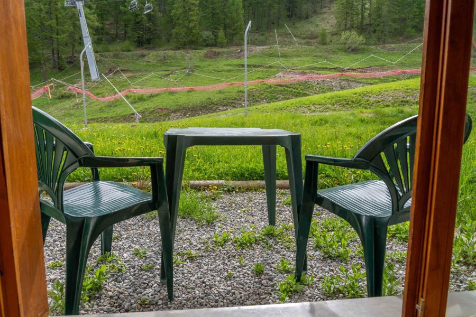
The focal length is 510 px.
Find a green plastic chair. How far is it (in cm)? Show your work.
Pixel: (367, 196)
Opposite edges: (299, 280), (416, 117)
Span in pixels = √((416 − 299)² + (280 − 117)²) = 201 px
Physical span ≈ 93.9 cm
Depth = focal length × physical span / span in pixels = 510 × 93.9 / 201 = 238.3 cm
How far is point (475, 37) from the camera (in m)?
2.19
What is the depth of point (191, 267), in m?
2.63
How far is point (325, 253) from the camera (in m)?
2.68
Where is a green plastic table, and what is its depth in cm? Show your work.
Pixel: (236, 138)
Opposite edges: (166, 157), (301, 164)
Span in pixels = √((301 − 166)² + (164 − 157)²) = 135 px
Physical span ≈ 67.1 cm
Depth = focal length × physical span / span in pixels = 510 × 67.1 / 135 = 253.5 cm
